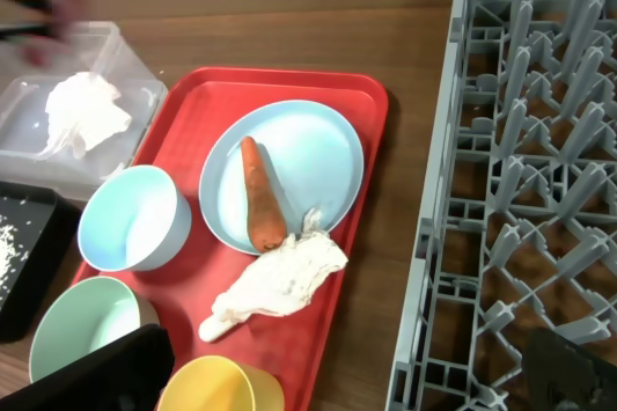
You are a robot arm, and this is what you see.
If you ran np.fliplr on the photo, which side would the mint-green bowl @ [97, 312] appear on, left or right?
Answer:
Right
Placing a thin print of this photo face up on a lightbox and looking down, which side would the dishwasher rack @ [568, 222] appear on: left or right?
Answer:
Right
